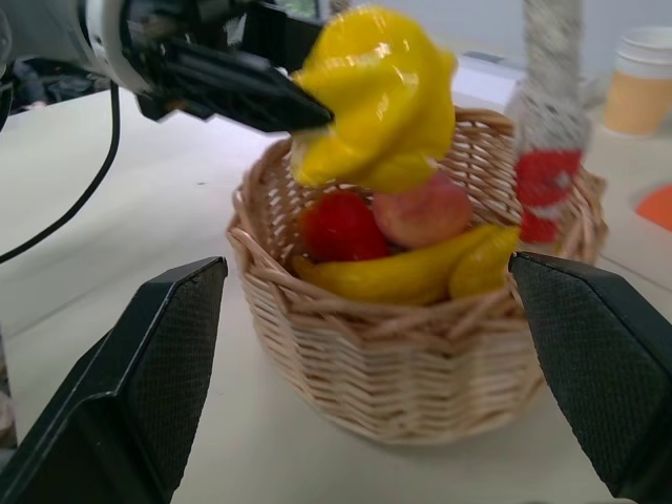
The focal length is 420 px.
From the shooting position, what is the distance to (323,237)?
0.891 ft

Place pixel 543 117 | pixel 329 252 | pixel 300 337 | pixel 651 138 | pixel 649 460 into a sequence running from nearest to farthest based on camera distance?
pixel 649 460 < pixel 543 117 < pixel 300 337 < pixel 329 252 < pixel 651 138

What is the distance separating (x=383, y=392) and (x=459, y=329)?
0.05m

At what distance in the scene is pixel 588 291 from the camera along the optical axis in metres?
0.07

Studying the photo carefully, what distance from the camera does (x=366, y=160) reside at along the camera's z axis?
0.488ft

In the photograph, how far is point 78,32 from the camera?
0.18 metres

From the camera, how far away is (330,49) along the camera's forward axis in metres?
0.15

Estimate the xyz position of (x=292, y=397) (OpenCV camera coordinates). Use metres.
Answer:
(-0.021, 0.082, 0.234)

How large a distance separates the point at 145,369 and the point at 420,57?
128 millimetres

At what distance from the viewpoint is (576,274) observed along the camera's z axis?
78 millimetres

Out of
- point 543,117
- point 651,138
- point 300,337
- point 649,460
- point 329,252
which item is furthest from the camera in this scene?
point 651,138

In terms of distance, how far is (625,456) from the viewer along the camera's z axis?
6.4 centimetres

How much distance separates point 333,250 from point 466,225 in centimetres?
9.2

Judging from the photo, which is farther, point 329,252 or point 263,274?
point 329,252

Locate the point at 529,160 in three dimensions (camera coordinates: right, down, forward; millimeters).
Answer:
(58, -27, 120)

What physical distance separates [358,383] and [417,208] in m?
0.14

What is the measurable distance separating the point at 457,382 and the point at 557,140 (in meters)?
0.09

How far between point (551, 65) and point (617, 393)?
86 mm

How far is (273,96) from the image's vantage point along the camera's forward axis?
14.6 centimetres

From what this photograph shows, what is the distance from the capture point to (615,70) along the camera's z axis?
0.44 m

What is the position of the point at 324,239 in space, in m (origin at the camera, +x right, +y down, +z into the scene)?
(-0.004, -0.008, 0.271)

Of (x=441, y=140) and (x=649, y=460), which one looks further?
(x=441, y=140)

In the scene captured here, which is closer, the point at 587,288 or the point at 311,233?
the point at 587,288
